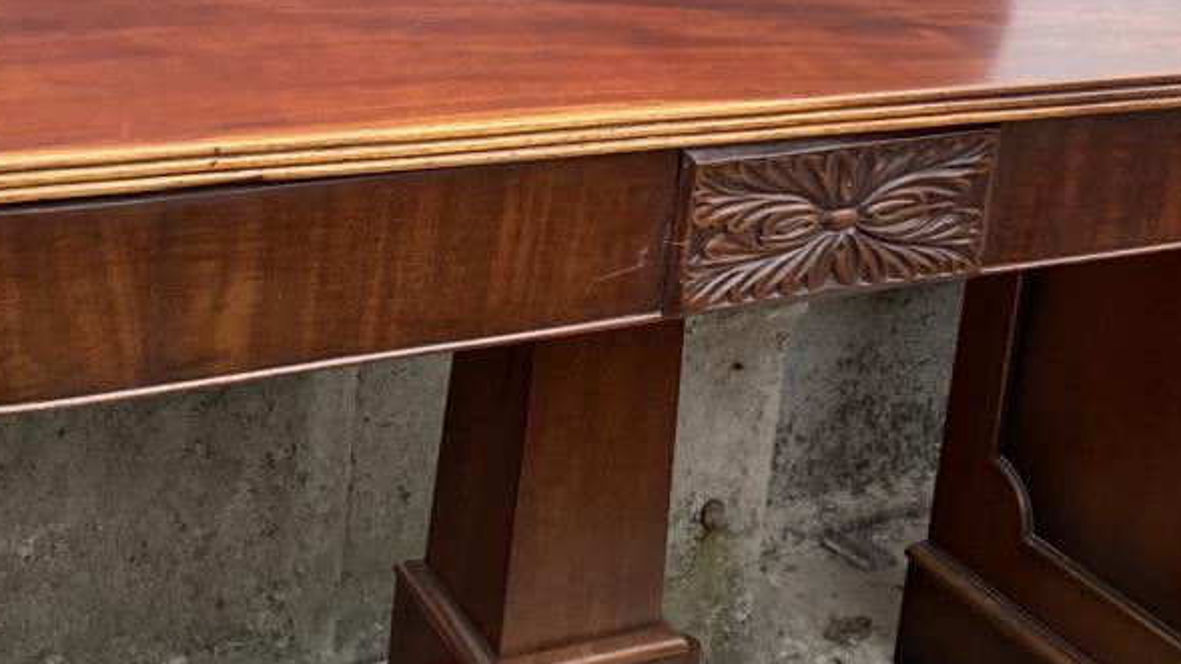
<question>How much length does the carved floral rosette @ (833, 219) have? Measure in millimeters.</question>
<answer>136 millimeters</answer>
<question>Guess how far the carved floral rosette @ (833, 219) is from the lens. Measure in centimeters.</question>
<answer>146 centimeters</answer>
